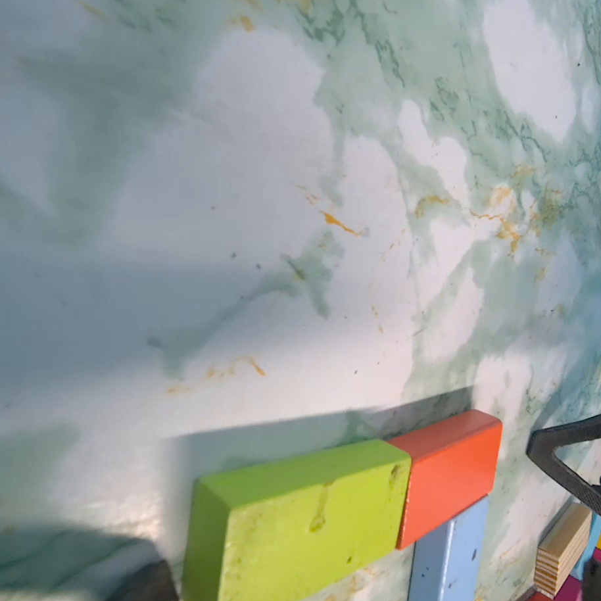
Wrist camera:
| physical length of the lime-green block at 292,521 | 64 mm |
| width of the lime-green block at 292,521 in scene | 35 mm |
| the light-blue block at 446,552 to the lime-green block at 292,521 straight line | 86 mm |
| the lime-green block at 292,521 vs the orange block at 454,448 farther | The orange block |
